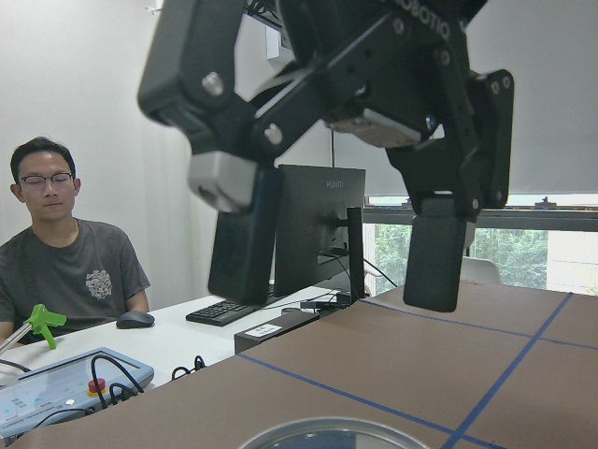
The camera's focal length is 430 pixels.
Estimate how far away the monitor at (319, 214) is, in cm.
117.5
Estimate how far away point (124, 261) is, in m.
1.557
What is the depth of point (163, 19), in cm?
14.2
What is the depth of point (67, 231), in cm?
142.9
